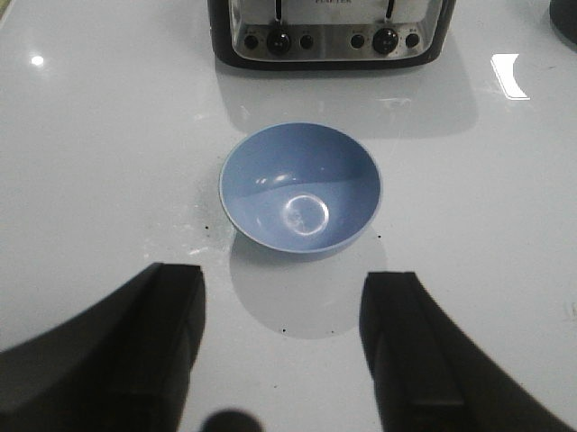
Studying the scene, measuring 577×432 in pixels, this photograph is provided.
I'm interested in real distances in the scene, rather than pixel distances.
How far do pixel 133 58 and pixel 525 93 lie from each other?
18.14 inches

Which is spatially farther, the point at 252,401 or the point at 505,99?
the point at 505,99

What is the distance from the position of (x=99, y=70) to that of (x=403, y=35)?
352 millimetres

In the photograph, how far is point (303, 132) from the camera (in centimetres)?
41.2

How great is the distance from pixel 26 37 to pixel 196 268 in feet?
1.937

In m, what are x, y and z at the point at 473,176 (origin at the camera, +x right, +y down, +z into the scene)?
(0.182, -0.019, 0.438)

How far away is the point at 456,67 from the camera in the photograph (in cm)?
53.4

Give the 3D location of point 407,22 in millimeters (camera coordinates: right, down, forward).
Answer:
(125, -185, 472)

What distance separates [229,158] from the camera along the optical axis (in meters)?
0.384

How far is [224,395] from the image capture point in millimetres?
323

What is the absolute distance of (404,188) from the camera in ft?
1.417

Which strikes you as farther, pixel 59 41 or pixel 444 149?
pixel 59 41

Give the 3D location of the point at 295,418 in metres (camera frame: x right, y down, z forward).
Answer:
(0.004, 0.157, 0.315)

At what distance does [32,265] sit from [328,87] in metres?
0.350

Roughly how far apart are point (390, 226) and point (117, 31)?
0.426 m

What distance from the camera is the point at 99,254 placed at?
0.389 metres

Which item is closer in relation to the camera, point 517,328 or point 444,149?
point 517,328

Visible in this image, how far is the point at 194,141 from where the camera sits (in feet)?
1.527

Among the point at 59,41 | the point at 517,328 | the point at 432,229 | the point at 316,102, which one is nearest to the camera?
the point at 517,328

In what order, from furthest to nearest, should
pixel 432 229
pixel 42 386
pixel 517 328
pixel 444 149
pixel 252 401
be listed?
pixel 444 149
pixel 432 229
pixel 517 328
pixel 252 401
pixel 42 386

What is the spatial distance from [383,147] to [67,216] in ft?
1.036

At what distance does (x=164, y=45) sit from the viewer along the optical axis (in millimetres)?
556

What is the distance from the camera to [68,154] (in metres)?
0.453
